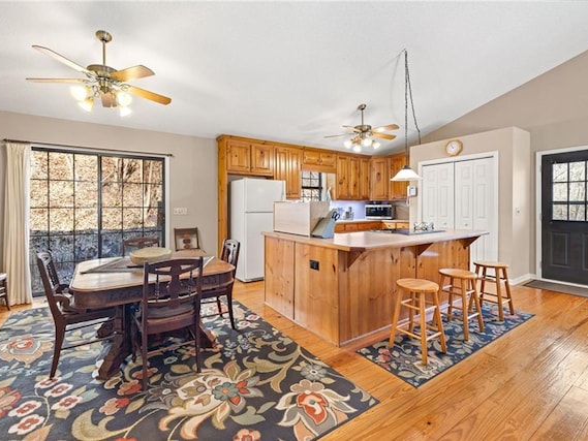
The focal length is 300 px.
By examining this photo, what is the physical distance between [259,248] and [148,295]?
289cm

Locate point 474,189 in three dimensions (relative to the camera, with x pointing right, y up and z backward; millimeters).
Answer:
(3016, 519, -5000)

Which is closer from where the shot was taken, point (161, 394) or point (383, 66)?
point (161, 394)

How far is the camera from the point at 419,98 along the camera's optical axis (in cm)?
475

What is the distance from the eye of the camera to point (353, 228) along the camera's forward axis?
6.42 meters

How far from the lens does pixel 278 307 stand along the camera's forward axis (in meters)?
3.43

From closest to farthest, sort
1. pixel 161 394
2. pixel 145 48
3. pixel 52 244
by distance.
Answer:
1. pixel 161 394
2. pixel 145 48
3. pixel 52 244

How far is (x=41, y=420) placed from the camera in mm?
1688

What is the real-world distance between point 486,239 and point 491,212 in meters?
0.45

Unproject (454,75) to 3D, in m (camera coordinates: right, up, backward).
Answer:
(2.29, 2.07, -4.28)

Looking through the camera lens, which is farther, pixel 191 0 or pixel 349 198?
pixel 349 198

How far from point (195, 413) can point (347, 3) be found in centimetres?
348

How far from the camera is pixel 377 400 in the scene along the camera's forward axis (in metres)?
1.89

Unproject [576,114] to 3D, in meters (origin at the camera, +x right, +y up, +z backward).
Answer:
(4.19, 1.58, -4.47)

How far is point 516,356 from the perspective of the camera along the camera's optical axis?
244cm

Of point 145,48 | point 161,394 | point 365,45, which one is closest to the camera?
point 161,394

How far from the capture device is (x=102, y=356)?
241 cm

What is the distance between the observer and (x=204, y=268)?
2542 millimetres

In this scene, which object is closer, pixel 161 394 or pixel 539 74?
pixel 161 394

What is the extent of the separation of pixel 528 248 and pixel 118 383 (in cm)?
591

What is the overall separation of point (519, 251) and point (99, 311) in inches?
222

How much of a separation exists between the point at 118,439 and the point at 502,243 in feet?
17.3

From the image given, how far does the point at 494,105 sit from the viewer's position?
5246 mm
